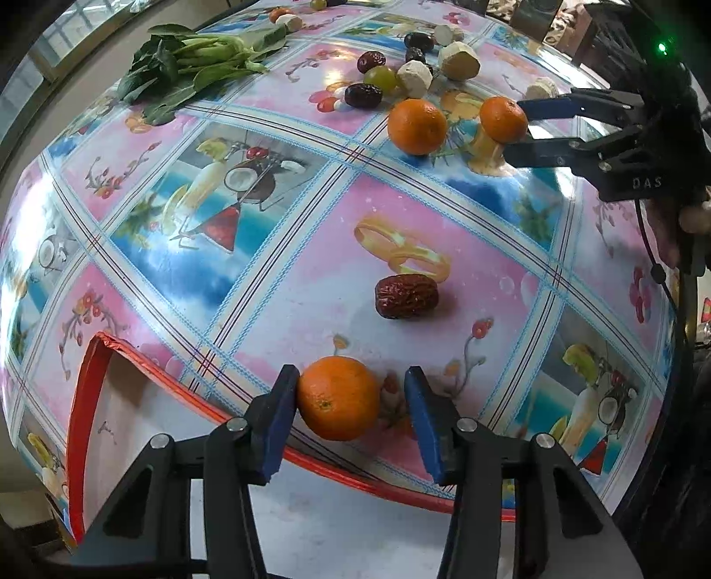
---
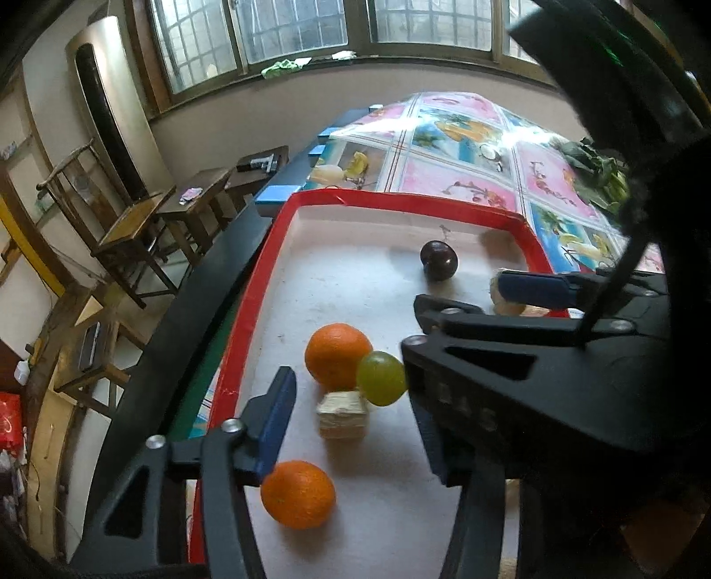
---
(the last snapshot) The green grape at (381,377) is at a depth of 10 cm.
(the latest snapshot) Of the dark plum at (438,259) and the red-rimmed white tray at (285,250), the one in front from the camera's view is the dark plum.
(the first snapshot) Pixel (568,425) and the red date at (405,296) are 12 cm apart.
